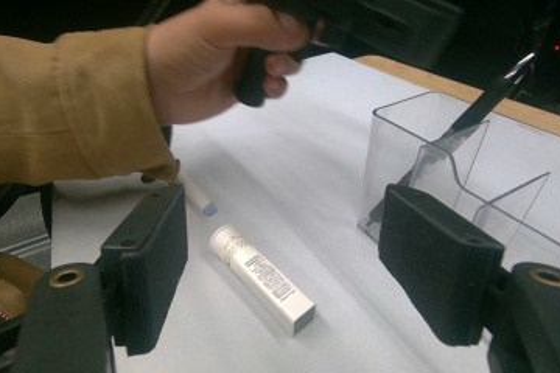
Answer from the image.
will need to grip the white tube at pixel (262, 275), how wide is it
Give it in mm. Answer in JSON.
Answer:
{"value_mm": 22}
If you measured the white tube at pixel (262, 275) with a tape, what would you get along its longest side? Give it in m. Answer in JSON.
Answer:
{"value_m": 0.089}
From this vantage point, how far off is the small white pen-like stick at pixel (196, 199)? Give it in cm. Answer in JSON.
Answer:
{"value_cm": 30.5}
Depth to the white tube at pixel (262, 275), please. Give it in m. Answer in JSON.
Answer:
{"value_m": 0.220}
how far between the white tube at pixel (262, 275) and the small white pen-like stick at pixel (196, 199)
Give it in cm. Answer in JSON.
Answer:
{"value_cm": 11.2}
